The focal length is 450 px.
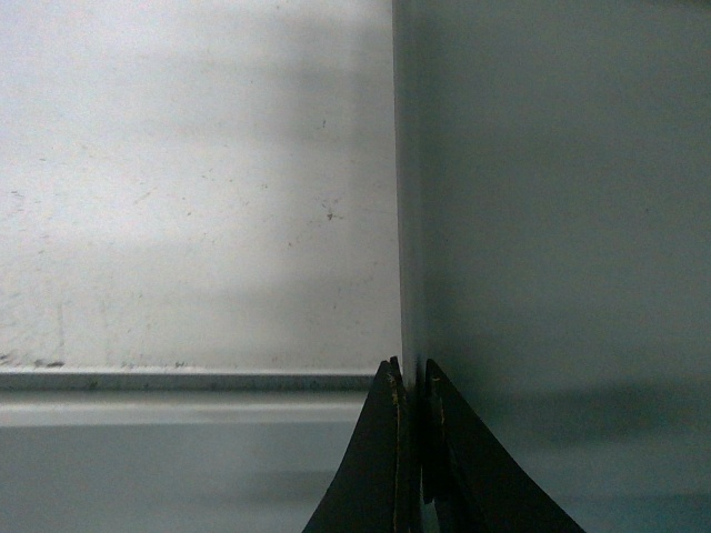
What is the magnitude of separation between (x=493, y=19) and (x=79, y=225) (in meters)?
0.135

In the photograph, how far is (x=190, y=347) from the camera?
0.398 feet

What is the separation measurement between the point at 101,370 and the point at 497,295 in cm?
10.5

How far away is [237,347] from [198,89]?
8.4cm

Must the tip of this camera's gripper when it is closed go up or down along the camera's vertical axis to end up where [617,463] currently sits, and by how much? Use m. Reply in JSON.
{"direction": "down", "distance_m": 0.024}

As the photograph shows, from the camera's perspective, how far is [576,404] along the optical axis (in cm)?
10.9

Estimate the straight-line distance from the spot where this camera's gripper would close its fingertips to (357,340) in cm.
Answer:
3.0

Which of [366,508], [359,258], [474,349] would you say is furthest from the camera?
[359,258]

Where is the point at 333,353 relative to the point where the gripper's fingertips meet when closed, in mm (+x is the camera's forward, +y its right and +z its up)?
(26, -18, 0)

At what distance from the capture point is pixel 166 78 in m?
0.142

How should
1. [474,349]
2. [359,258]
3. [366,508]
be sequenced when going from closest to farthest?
[366,508], [474,349], [359,258]

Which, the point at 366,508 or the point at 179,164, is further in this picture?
the point at 179,164

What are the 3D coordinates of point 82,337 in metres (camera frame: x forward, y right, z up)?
(0.118, -0.075, -0.017)

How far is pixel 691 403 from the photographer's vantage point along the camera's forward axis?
11.5cm

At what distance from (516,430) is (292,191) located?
91 millimetres

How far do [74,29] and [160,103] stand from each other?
0.037 meters

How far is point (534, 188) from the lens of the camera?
0.405 feet

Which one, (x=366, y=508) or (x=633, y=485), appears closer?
(x=366, y=508)

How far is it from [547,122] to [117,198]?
5.00 inches

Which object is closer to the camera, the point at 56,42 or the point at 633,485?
the point at 633,485

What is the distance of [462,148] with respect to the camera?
12.5 centimetres

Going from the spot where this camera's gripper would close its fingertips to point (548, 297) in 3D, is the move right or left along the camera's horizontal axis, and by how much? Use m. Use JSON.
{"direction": "right", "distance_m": 0.037}

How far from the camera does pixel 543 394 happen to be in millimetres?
108

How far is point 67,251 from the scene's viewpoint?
0.122 m

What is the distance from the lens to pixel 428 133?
0.127 meters

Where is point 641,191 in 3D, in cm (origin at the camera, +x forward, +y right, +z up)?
(12.9, 8.0, 2.4)

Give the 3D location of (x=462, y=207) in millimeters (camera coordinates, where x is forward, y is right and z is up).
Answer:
(120, 26, 18)
